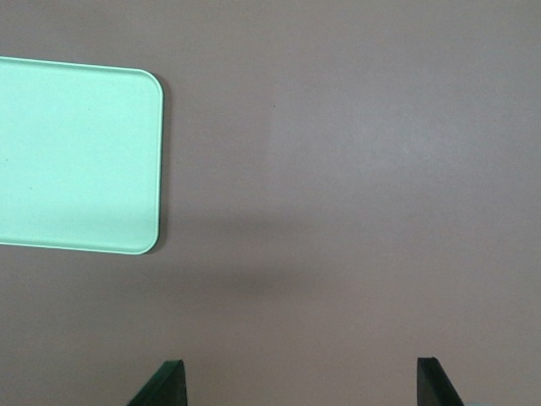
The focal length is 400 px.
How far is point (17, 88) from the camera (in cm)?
55.3
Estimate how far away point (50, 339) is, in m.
0.61
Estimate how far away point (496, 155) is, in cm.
57.8
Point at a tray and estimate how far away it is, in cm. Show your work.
Pixel: (82, 125)
Opposite edges: (75, 249), (82, 66)
Span in pixels = √((82 − 75)² + (249 − 66)²) = 183 px
Real span ≈ 26.5 cm
Depth = focal length × real span / span in pixels = 400 × 26.5 / 183 = 57.9 cm
